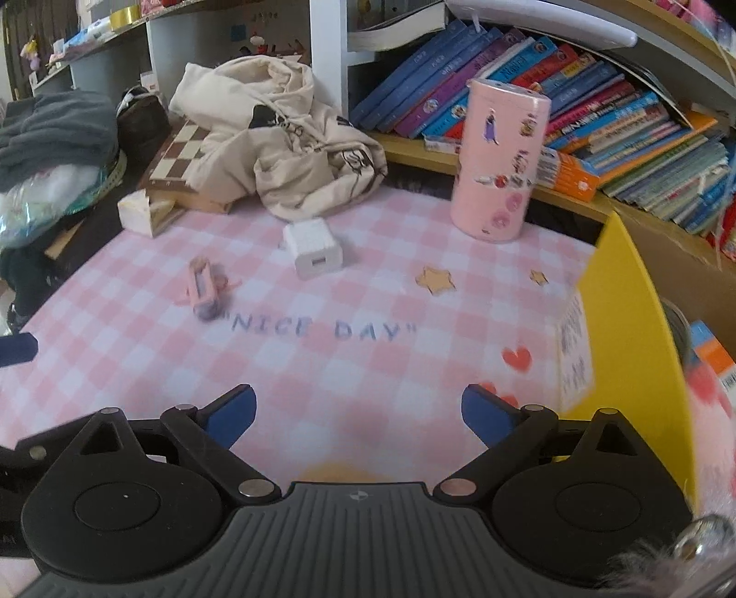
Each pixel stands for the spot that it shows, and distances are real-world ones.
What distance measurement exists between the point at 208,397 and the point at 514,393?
21.9cm

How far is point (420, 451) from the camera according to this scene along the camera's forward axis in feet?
0.652

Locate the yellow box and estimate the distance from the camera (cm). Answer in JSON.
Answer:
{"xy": [630, 330], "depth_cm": 13.9}

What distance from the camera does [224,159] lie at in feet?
1.063

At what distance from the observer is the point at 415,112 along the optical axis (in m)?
0.432

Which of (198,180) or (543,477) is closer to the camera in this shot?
(543,477)

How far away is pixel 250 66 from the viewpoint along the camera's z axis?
14.08 inches

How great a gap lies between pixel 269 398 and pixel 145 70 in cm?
110.7

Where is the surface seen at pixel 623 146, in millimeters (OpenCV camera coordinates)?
(370, -221, 326)

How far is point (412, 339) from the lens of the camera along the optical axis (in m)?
0.261

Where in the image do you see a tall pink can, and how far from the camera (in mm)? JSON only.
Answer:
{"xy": [499, 158], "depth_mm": 286}

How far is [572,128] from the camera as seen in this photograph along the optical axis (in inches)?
13.78

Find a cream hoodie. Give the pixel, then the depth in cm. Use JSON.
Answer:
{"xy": [276, 137], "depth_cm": 35.0}

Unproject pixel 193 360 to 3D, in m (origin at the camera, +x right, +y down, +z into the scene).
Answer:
(-0.125, 0.042, 0.244)

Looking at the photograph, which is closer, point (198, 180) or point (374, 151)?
point (198, 180)

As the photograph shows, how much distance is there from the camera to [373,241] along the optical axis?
0.347 meters

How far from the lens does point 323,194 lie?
1.226 ft

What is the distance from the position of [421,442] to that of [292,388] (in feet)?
0.310

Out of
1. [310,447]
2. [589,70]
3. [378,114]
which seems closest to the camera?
[310,447]

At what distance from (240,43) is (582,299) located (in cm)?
86.4
